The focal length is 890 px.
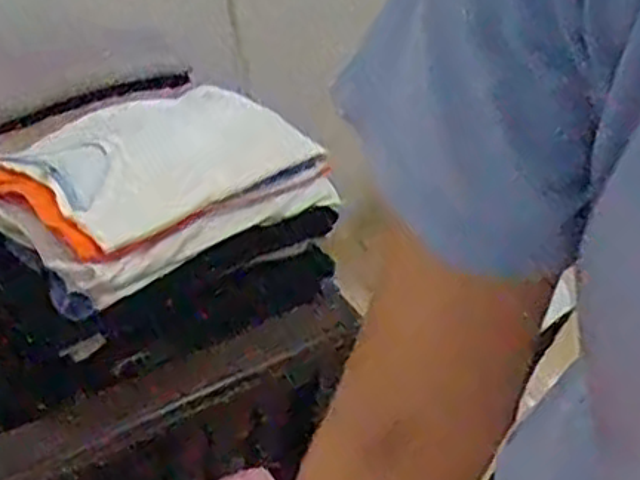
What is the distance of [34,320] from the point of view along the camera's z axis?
2.657ft

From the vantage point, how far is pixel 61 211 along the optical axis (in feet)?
2.629

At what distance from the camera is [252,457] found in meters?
0.931

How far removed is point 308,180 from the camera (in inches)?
36.94

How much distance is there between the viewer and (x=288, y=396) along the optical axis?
37.24 inches

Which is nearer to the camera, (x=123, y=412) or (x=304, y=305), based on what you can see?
(x=123, y=412)

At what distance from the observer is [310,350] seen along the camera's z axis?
95.4 centimetres

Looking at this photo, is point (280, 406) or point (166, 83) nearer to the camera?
point (280, 406)

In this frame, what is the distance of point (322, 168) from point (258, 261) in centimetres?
12.1

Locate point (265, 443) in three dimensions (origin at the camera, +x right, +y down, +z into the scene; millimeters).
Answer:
(-57, 215, 941)

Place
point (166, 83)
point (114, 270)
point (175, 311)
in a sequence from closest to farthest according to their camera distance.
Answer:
point (114, 270), point (175, 311), point (166, 83)

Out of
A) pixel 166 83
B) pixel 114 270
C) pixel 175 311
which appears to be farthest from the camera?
pixel 166 83

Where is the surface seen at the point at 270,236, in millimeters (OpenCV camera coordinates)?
(-52, -4, 925)

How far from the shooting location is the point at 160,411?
2.881 feet

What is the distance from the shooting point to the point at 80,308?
0.819 m

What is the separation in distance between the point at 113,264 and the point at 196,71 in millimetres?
486

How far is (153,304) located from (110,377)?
0.265ft

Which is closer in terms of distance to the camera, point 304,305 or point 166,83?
point 304,305

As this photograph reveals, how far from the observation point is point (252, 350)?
926 millimetres

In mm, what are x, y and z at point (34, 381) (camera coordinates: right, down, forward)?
(-264, 131, 816)

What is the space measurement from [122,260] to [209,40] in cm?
48.8

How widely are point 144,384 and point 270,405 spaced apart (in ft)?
0.468

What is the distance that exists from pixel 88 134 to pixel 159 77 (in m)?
0.254
